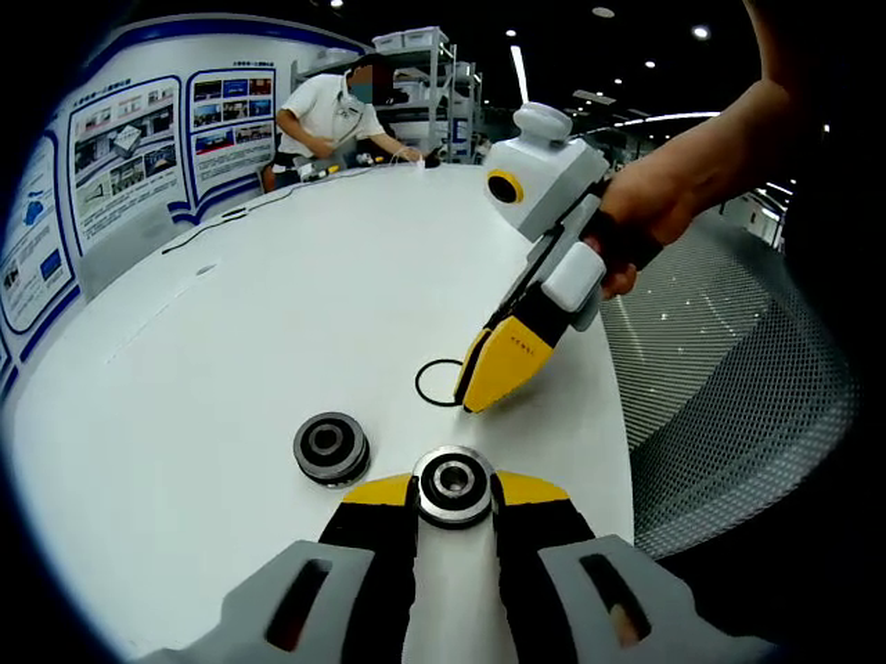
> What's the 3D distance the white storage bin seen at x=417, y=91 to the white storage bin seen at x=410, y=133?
40.5 centimeters
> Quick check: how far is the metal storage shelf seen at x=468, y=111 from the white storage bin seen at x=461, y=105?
10.5 centimeters
